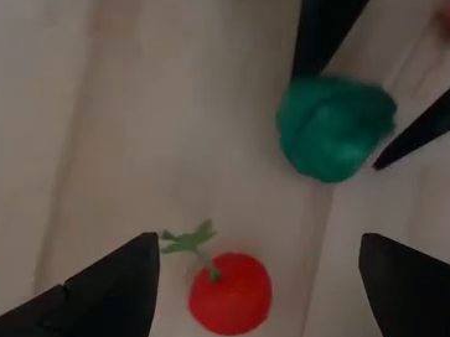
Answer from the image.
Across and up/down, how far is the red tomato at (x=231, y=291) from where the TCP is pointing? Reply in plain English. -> The move is 7 millimetres left and 50 millimetres down.
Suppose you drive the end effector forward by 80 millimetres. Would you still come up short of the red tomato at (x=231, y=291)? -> no
